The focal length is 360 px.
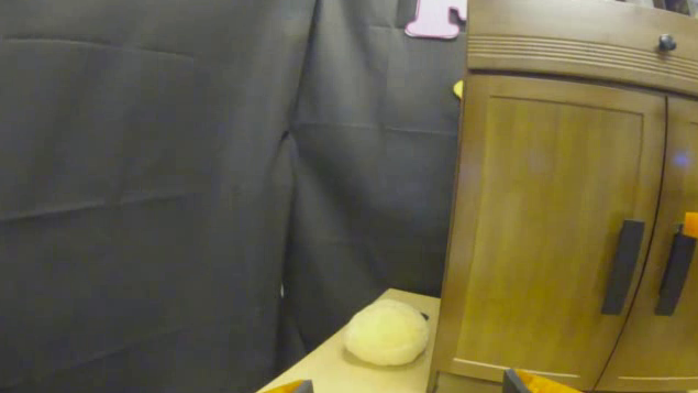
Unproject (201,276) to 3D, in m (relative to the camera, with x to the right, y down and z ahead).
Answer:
(-0.415, 0.245, 0.891)

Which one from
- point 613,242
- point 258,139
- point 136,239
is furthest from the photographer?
point 258,139

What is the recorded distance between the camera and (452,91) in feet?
3.428

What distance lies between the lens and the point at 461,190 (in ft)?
1.601

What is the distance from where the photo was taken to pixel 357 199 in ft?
3.903

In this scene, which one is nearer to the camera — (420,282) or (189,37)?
(189,37)

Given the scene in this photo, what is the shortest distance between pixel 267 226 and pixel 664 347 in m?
1.098

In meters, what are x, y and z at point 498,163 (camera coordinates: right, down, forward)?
(0.208, -0.054, 0.458)

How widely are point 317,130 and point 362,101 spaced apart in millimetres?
193

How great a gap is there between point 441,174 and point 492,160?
2.069 ft

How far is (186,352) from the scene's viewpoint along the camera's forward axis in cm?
82.2

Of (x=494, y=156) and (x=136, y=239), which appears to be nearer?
(x=494, y=156)

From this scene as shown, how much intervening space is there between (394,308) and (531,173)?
0.460 m

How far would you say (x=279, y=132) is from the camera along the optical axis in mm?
1123

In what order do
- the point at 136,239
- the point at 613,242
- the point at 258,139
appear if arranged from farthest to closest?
1. the point at 258,139
2. the point at 136,239
3. the point at 613,242

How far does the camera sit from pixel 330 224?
1.228 m

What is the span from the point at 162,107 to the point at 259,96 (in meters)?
0.341

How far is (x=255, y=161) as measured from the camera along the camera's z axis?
104.8 centimetres

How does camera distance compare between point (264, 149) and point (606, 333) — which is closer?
point (606, 333)

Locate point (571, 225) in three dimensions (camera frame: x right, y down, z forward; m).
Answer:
(0.308, 0.045, 0.417)

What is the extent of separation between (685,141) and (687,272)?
21.6 cm

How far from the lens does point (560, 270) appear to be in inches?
16.97

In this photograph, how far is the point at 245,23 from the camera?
93.2cm
